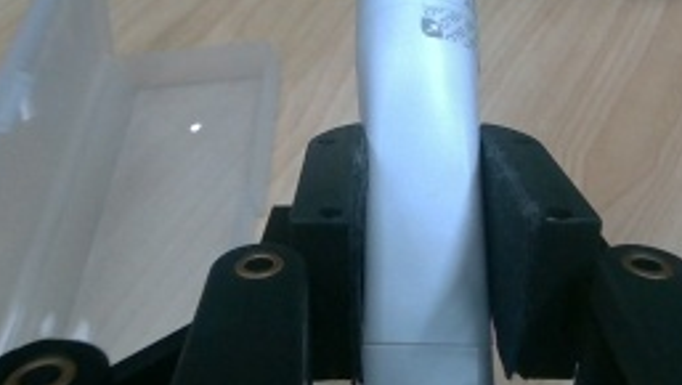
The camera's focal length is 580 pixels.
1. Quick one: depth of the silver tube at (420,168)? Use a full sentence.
Looking through the camera, the silver tube at (420,168) is about 9.5 cm away.
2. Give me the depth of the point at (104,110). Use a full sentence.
The z-distance from the camera to the point at (104,110) is 25.0 cm.
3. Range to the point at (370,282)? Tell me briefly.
The point at (370,282) is at a depth of 9.1 cm.
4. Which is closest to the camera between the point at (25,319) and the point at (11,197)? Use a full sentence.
Depth-wise, of the point at (25,319) and the point at (11,197), the nearer is the point at (11,197).
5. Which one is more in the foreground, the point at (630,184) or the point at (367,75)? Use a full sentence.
Comparing how far the point at (630,184) and the point at (367,75) are from the camera, the nearer is the point at (367,75).
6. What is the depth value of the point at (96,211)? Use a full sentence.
The estimated depth of the point at (96,211) from the camera is 23.4 cm.
